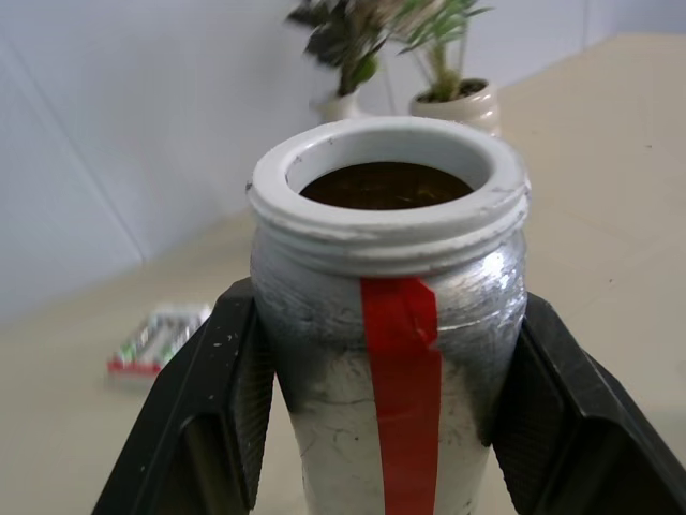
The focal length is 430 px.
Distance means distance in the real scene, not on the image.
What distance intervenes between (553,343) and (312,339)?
0.038 metres

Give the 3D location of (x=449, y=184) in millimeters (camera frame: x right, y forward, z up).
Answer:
(19, 74, 13)

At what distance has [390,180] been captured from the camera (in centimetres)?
8.0

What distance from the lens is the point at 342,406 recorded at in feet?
0.219

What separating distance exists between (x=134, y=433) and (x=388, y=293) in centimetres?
4.0

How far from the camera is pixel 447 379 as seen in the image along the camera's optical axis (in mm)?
62

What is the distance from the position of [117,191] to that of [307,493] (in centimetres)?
50.2

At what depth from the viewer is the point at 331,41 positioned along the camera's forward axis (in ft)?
1.356

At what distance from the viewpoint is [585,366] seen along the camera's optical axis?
0.062 m

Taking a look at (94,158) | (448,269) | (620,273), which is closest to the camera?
(448,269)

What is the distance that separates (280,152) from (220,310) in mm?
29

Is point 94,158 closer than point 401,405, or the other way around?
point 401,405

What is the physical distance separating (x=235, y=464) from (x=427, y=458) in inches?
1.26

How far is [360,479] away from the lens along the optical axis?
0.250ft

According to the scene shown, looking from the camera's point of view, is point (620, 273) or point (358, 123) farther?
point (620, 273)

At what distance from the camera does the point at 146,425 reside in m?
0.058

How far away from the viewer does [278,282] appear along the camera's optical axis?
0.063m

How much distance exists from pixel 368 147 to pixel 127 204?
50.9 centimetres

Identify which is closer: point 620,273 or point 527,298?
point 527,298

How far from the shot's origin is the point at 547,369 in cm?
6.3

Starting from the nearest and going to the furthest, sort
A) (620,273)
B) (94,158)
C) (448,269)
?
(448,269) → (620,273) → (94,158)

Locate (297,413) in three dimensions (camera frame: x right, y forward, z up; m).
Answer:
(-0.008, 0.076, -0.028)

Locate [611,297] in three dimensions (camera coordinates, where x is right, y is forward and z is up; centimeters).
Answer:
(19.5, 30.4, -2.8)
